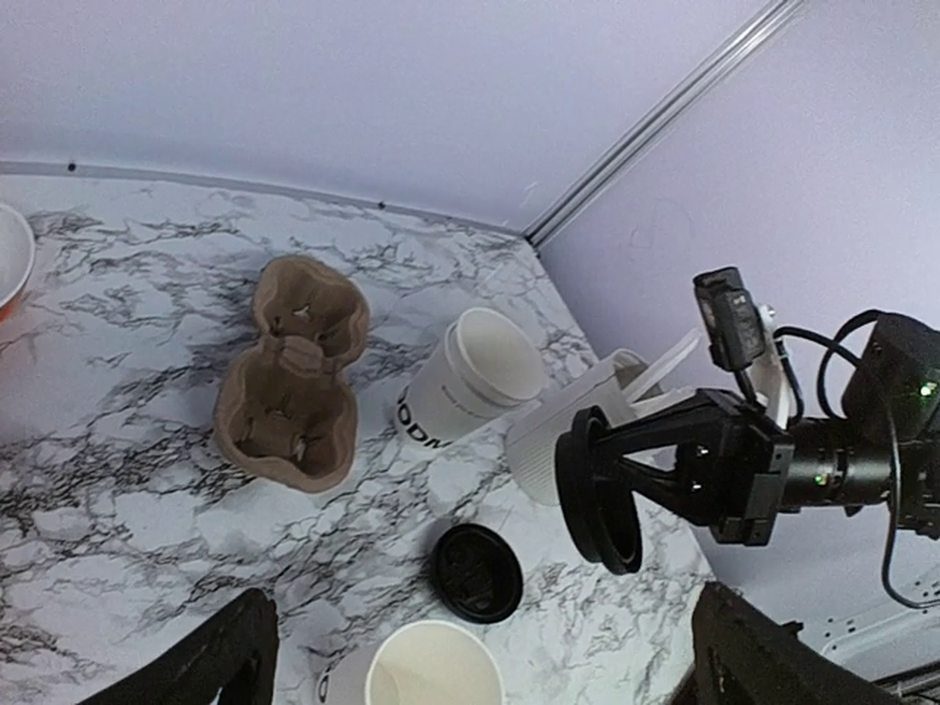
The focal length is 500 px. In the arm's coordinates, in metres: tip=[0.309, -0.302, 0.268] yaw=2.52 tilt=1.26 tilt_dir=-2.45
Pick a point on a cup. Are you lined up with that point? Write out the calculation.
Cup: at (432, 661)
Going straight down, the gripper lands at: (230, 667)
Gap right in the picture ≈ 0.109 m
Gap up in the picture ≈ 0.020 m
Picture right, in the arm's axes = (cos(yaw), sin(yaw)) = (cos(2.52), sin(2.52)) = (-0.813, 0.582)
Picture up, in the arm's axes = (-sin(yaw), cos(yaw)) = (-0.582, -0.813)
Move = gap right × picture right + gap up × picture up = 0.109 × (-0.813, 0.582) + 0.020 × (-0.582, -0.813) = (-0.100, 0.047) m
Target = tip + move = (0.309, -0.302) + (-0.100, 0.047) = (0.209, -0.255) m
Distance to move = √((-0.100)² + 0.047²) = 0.110 m
Lined up (within 0.02 m)? 0.110 ≥ 0.02, so no
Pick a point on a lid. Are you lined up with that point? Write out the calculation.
Lid: at (475, 566)
Going straight down, the gripper lands at: (230, 667)
Gap right in the picture ≈ 0.190 m
Gap up in the picture ≈ 0.120 m
Picture right, in the arm's axes = (cos(yaw), sin(yaw)) = (cos(2.52), sin(2.52)) = (-0.813, 0.582)
Picture up, in the arm's axes = (-sin(yaw), cos(yaw)) = (-0.582, -0.813)
Move = gap right × picture right + gap up × picture up = 0.190 × (-0.813, 0.582) + 0.120 × (-0.582, -0.813) = (-0.224, 0.013) m
Target = tip + move = (0.309, -0.302) + (-0.224, 0.013) = (0.085, -0.289) m
Distance to move = √((-0.224)² + 0.013²) = 0.224 m
Lined up (within 0.02 m)? 0.224 ≥ 0.02, so no
